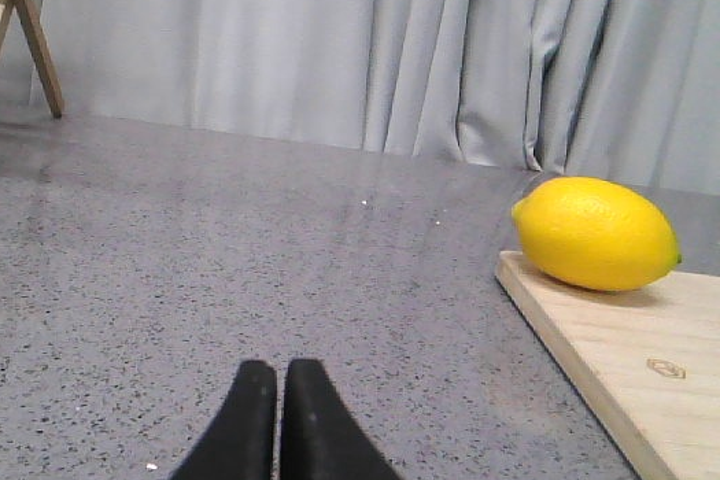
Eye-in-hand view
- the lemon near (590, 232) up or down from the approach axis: Down
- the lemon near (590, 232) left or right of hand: Right
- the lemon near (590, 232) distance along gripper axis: 25 cm
